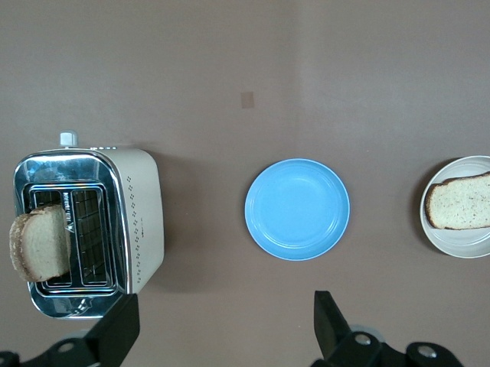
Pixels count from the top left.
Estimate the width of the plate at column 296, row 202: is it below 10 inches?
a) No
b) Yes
b

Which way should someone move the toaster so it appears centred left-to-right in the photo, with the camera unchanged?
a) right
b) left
a

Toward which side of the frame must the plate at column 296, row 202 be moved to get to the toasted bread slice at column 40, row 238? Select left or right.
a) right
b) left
b

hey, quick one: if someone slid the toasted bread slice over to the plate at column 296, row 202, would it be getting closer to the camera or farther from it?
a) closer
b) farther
b

